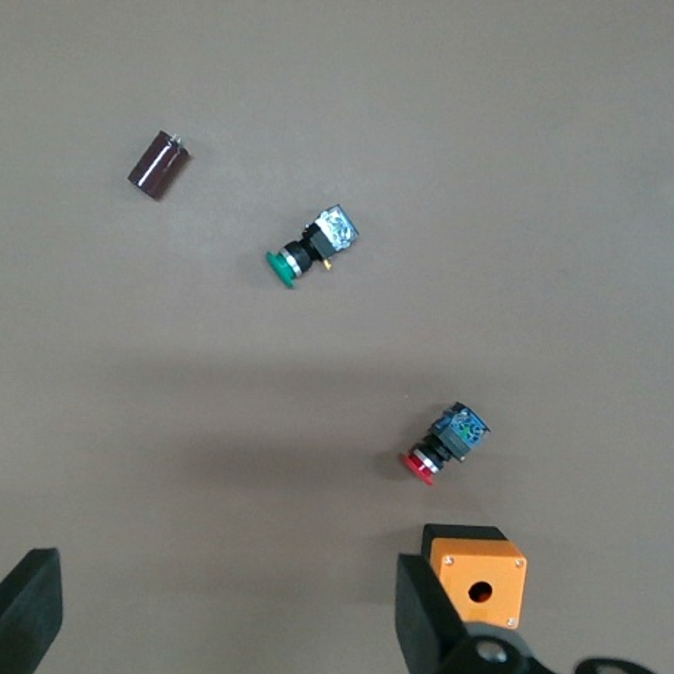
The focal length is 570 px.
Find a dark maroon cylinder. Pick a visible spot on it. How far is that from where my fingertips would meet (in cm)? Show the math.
Where the fingertips would meet: pixel (233, 565), depth ~ 16.4 cm
Dark maroon cylinder: pixel (164, 158), depth ~ 48.9 cm
Forward = object depth - fingertip depth = 48.9 - 16.4 = 32.5 cm
Right of the fingertips ~ -8.0 cm
Down from the fingertips ~ -23.0 cm
Total distance = sqrt(forward**2 + right**2 + down**2) = sqrt(32.5**2 + (-8.0)**2 + (-23.0)**2) = 40.6 cm
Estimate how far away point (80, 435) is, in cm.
55.4
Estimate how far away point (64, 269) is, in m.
0.528
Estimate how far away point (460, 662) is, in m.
0.103
